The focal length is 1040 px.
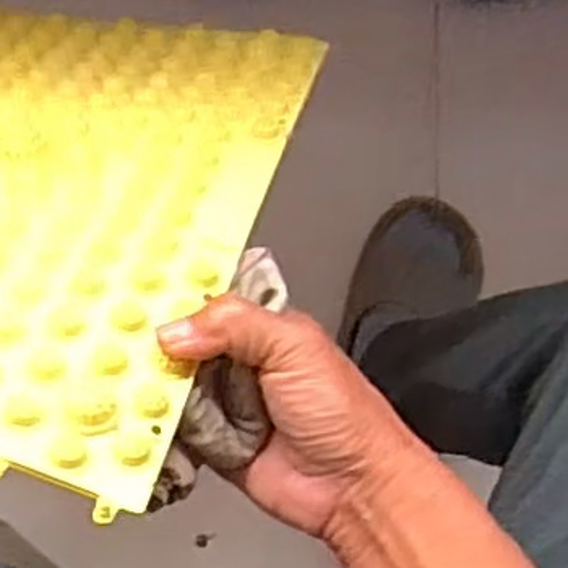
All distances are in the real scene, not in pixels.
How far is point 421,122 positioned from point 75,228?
2.210 feet

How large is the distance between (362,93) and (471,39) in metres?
0.114

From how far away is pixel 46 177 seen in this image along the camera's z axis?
514 mm

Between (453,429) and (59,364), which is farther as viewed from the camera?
(453,429)

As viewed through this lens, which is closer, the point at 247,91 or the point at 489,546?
the point at 489,546

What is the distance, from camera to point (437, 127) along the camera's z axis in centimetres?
110.2

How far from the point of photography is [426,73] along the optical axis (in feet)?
3.642

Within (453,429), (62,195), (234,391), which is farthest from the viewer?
(453,429)

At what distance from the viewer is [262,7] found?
1105mm

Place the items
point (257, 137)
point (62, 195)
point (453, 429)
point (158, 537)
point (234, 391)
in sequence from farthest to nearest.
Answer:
point (158, 537) → point (453, 429) → point (257, 137) → point (62, 195) → point (234, 391)

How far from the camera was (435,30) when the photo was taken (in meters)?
1.111

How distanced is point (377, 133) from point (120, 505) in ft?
2.548

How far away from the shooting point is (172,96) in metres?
0.598

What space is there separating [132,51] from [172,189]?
0.162 meters

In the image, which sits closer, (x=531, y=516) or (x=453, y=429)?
(x=531, y=516)

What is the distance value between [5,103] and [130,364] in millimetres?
215

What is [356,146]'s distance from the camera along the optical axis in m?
1.117

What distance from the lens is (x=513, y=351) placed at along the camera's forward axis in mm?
660

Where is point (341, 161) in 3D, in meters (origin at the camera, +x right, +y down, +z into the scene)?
(0.057, -0.124, 1.118)

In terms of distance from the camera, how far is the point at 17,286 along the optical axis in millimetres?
453

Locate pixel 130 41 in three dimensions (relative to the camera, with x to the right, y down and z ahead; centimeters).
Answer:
(-9.6, -14.9, 66.2)

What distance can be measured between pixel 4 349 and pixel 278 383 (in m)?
0.116

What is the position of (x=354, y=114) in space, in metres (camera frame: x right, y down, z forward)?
(0.069, -0.171, 1.119)
